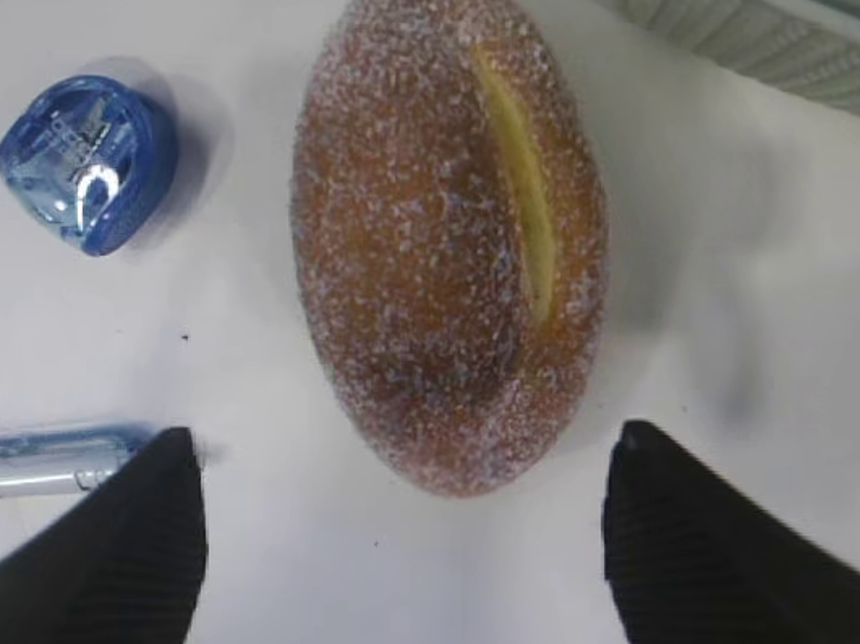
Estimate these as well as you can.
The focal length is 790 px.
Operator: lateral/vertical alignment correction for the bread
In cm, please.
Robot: Right 1.0 cm / up 2.4 cm
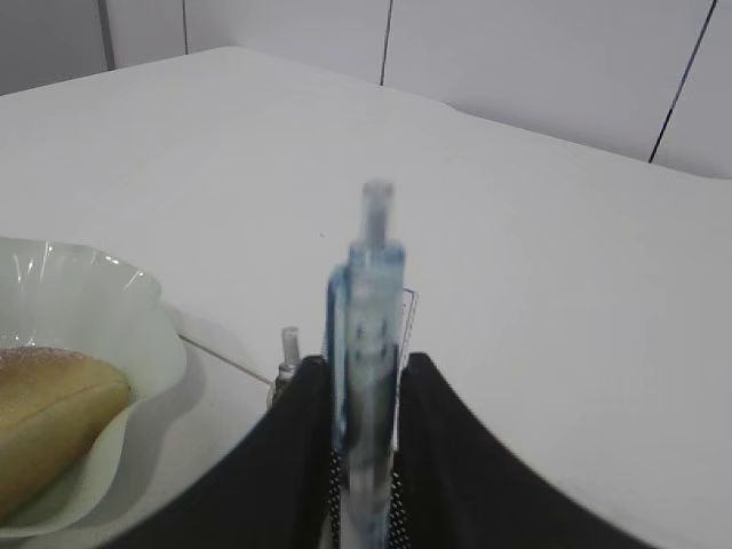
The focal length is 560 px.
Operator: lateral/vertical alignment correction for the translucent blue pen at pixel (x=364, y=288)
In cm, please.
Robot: Right 0.0 cm / up 2.5 cm
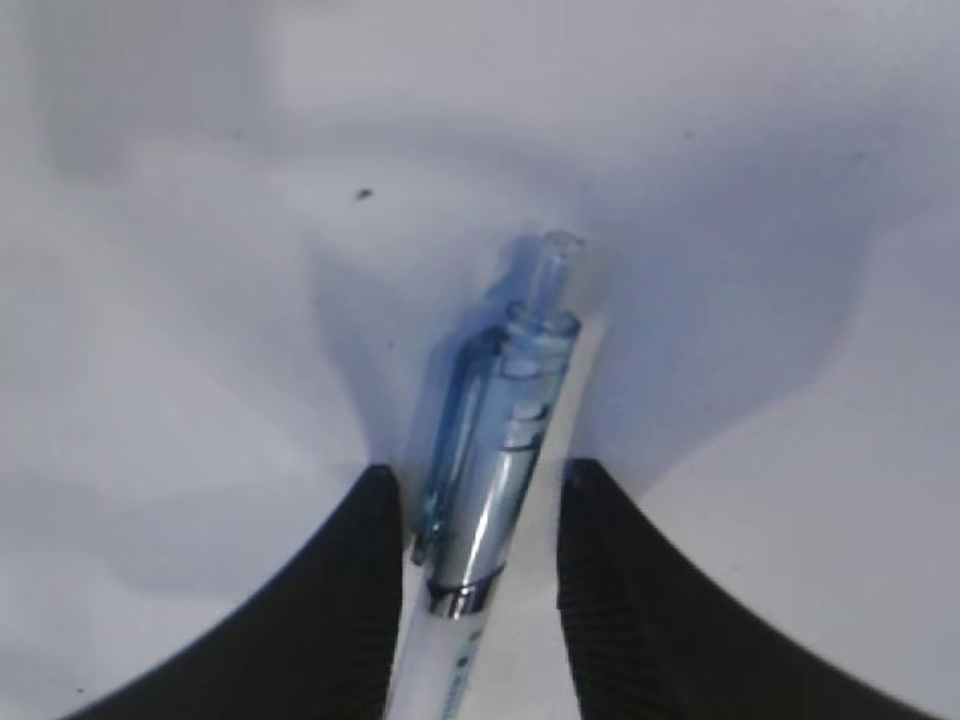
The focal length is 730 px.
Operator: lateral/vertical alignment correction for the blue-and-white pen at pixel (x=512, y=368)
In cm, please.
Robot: Right 0.5 cm / up 2.7 cm
